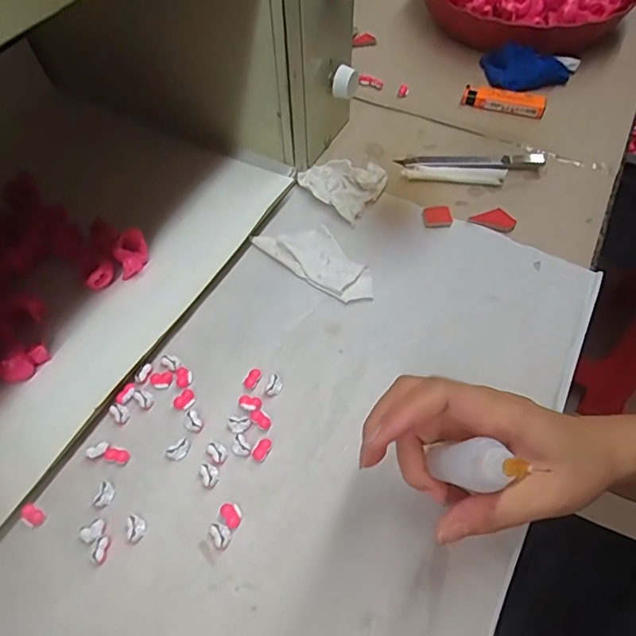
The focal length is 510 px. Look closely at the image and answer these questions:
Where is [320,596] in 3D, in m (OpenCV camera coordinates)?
(0.001, 0.150, 0.272)

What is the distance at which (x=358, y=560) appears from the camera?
0.925ft

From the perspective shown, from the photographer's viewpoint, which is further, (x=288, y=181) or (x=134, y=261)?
(x=288, y=181)

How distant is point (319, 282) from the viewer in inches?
15.20

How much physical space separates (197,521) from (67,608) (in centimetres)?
7.7

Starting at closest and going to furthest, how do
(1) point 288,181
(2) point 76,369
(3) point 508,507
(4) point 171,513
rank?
(3) point 508,507, (4) point 171,513, (2) point 76,369, (1) point 288,181

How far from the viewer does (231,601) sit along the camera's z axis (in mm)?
271

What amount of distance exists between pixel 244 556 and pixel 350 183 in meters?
0.30

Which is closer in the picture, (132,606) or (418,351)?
(132,606)

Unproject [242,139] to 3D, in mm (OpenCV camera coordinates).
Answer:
(-65, -155, 438)

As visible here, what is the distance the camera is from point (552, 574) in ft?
1.05

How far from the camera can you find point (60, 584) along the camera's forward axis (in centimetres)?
27.5

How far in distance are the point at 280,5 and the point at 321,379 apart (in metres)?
0.25

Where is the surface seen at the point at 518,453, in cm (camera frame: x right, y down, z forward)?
(9.0, 6.1, 22.6)

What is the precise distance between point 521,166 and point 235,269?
0.890 ft

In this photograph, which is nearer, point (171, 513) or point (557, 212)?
point (171, 513)

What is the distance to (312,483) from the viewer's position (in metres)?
0.30

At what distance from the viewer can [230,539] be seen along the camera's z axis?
287 mm

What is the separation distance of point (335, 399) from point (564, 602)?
0.19 m

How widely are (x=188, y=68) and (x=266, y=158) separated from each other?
94mm

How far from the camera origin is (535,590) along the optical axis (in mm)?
321

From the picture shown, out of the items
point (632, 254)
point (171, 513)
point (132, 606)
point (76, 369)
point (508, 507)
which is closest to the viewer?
point (508, 507)

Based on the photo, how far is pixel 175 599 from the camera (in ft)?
0.89
